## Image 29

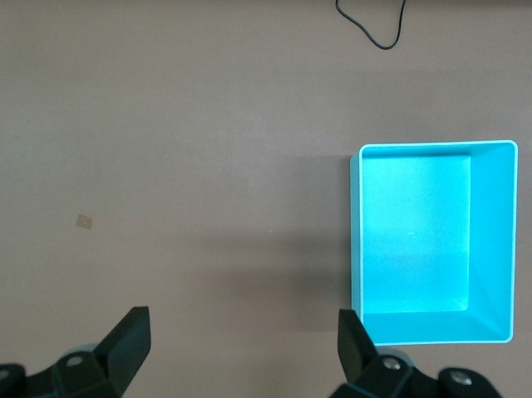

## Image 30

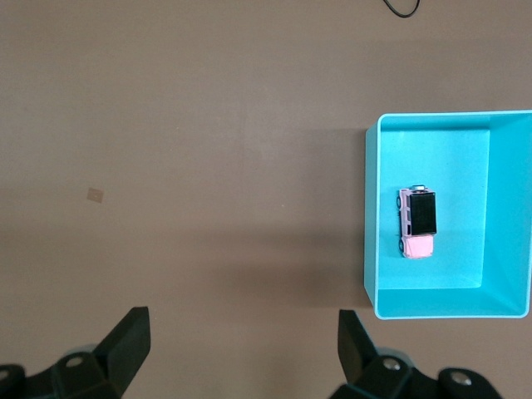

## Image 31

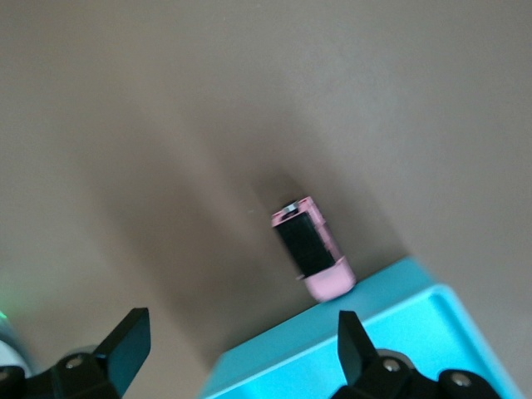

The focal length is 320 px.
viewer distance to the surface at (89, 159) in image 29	600 mm
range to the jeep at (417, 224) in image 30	539 mm
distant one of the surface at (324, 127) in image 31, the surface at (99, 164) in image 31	The surface at (99, 164) in image 31
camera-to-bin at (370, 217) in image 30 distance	538 mm
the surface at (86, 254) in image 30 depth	617 mm
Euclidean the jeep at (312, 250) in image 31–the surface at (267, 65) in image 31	216 mm
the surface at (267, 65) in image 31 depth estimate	367 mm
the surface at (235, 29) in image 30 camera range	564 mm
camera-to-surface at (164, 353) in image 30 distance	635 mm
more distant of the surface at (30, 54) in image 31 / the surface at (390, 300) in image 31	The surface at (30, 54) in image 31
